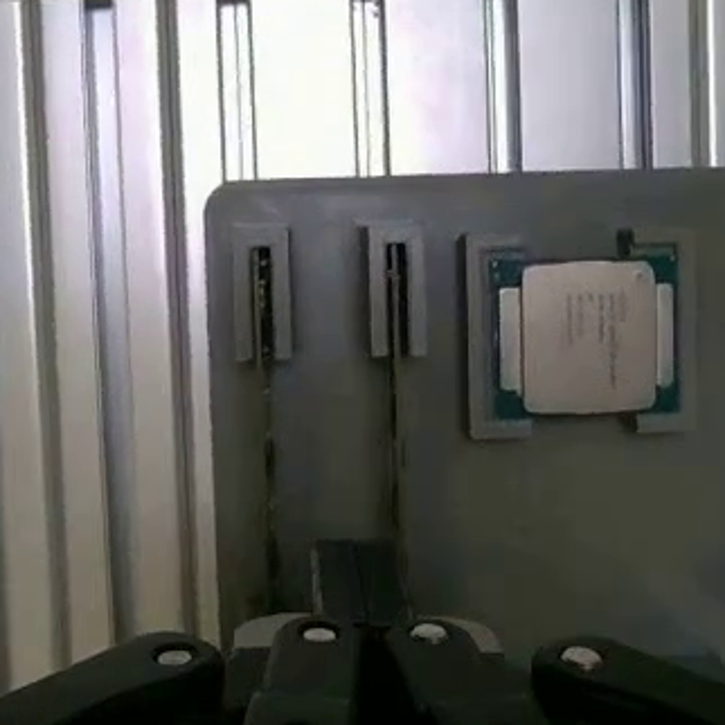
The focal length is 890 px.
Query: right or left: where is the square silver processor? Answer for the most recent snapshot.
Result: right
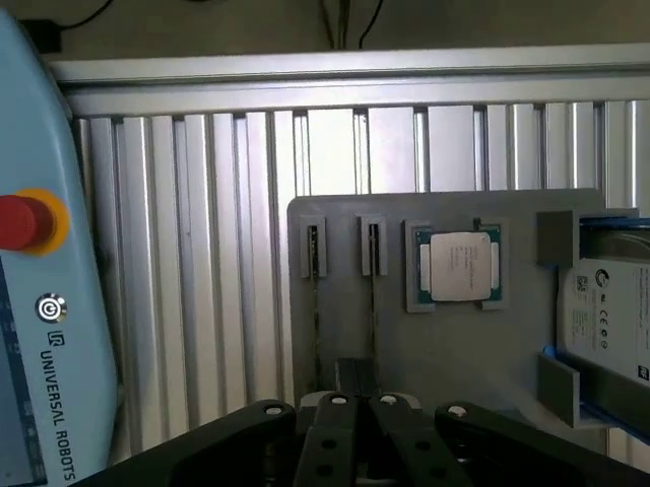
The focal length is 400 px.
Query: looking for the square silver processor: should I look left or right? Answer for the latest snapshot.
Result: right
